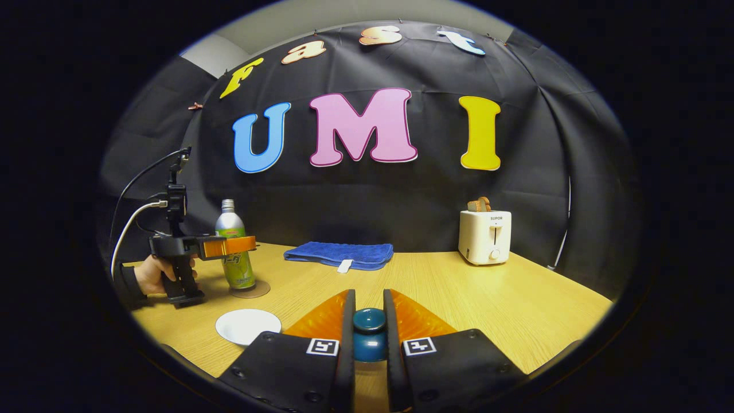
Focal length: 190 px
pixel (354, 247) z-depth - 0.683 m.
sensor-to-pixel (258, 230) distance - 0.772 m.
depth reading for pixel (350, 160) - 0.626 m.
